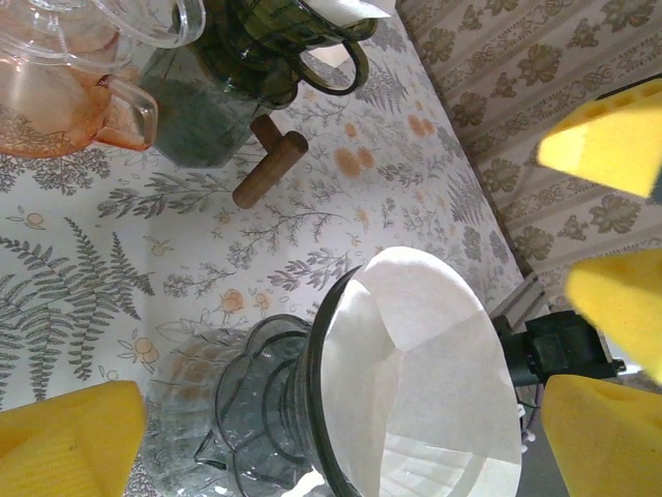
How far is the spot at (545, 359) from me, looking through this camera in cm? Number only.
43.3
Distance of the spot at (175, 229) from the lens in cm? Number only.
29.9
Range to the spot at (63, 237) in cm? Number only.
24.7
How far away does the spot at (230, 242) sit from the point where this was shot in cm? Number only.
32.8
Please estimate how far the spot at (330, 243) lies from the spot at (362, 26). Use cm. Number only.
21.8
